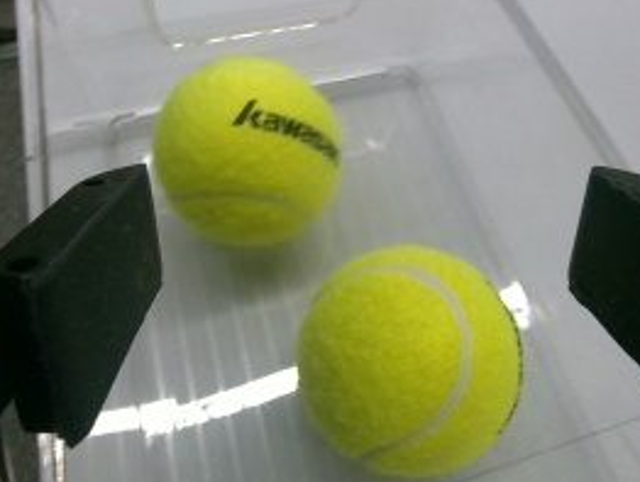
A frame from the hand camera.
I need the width of the yellow tennis ball at (247, 130). Answer in mm.
60
